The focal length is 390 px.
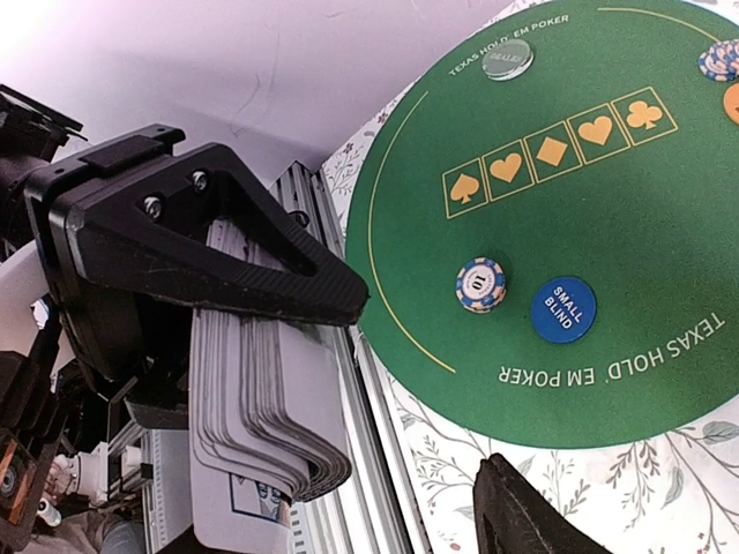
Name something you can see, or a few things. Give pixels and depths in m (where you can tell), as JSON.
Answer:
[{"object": "clear dealer disc", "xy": [508, 58]}, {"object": "deck", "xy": [266, 416], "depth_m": 0.077}]

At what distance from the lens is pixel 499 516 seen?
7.7cm

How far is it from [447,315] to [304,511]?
23.9 centimetres

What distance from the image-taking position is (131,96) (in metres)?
0.45

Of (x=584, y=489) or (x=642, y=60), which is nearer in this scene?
(x=584, y=489)

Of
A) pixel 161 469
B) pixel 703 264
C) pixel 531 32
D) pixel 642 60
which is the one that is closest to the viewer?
pixel 703 264

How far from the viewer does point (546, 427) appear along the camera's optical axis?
234 mm

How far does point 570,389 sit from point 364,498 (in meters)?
0.20

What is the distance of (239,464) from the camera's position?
0.243 ft

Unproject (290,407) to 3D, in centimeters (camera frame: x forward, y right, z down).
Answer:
(7.9, -1.7, 2.8)

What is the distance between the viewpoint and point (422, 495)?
0.27 m

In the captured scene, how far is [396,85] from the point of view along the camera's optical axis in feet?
1.81

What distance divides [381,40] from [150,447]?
2.650ft

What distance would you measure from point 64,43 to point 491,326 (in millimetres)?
618

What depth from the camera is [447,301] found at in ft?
1.07

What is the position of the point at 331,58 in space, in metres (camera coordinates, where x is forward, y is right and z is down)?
(0.497, -0.055, -0.304)

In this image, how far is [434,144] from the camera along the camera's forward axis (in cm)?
40.8

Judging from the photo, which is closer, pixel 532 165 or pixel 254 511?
pixel 254 511
